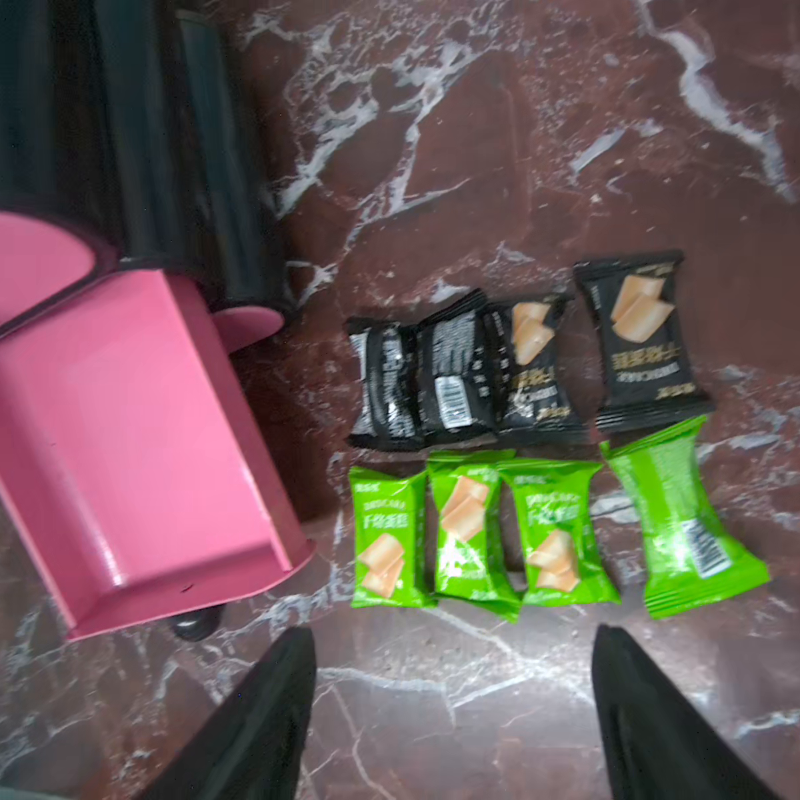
### Which would be the incorrect pick if the instruction was 'take the one on the left in this view', the green cookie packet at column 389, row 498 or the round black knob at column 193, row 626?
Options: the round black knob | the green cookie packet
the green cookie packet

### From the camera's view, which side of the round black knob faces away from the green cookie packet at column 389, row 498, left or right, so a sideways reach there won't hit the green cookie packet at column 389, row 498?
Options: left | right
left

### If you spun the picture half a turn, which of the green cookie packet at column 389, row 498 or the round black knob would sit higher in the frame?
Options: the green cookie packet | the round black knob
the round black knob

